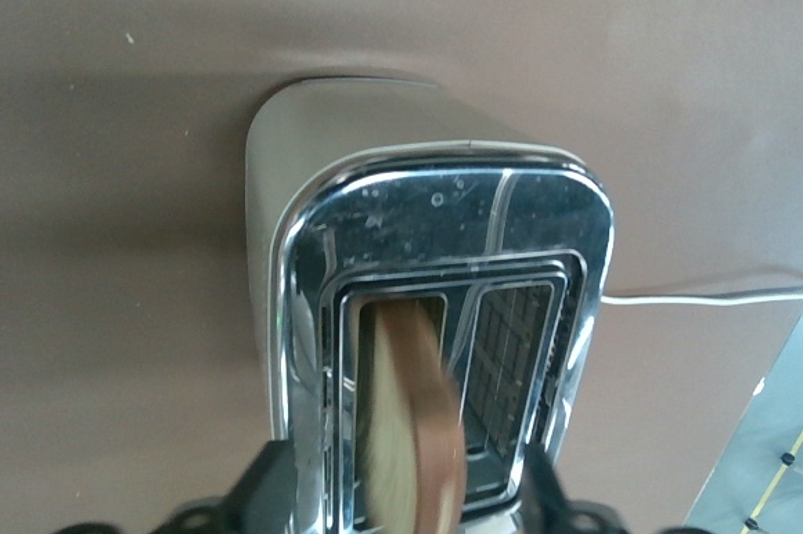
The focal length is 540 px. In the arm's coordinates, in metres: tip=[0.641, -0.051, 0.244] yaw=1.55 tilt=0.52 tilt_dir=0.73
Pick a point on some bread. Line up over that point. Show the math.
Bread: at (411, 451)
Where the gripper would land: (357, 346)
Offset right in the picture ≈ 0.010 m
Offset up in the picture ≈ -0.028 m
Picture right, in the arm's axes = (cos(yaw), sin(yaw)) = (cos(1.55), sin(1.55)) = (0.021, 1.000)
Picture up, in the arm's axes = (-sin(yaw), cos(yaw)) = (-1.000, 0.021)
Move = offset right × picture right + offset up × picture up = 0.010 × (0.021, 1.000) + (-0.028) × (-1.000, 0.021) = (0.028, 0.009) m
New position = tip + move = (0.641, -0.051) + (0.028, 0.009) = (0.669, -0.042) m
Distance to move = √(0.028² + 0.009²) = 0.029 m
Lined up already (within 0.02 m)? 0.029 ≥ 0.02, so no
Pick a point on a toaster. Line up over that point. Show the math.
Toaster: at (443, 223)
Where the gripper would land: (357, 346)
Offset right in the picture ≈ 0.037 m
Offset up in the picture ≈ 0.050 m
Picture right, in the arm's axes = (cos(yaw), sin(yaw)) = (cos(1.55), sin(1.55)) = (0.021, 1.000)
Picture up, in the arm's axes = (-sin(yaw), cos(yaw)) = (-1.000, 0.021)
Move = offset right × picture right + offset up × picture up = 0.037 × (0.021, 1.000) + 0.050 × (-1.000, 0.021) = (-0.049, 0.038) m
New position = tip + move = (0.641, -0.051) + (-0.049, 0.038) = (0.592, -0.013) m
Distance to move = √((-0.049)² + 0.038²) = 0.062 m
Lined up already (within 0.02 m)? 0.062 ≥ 0.02, so no
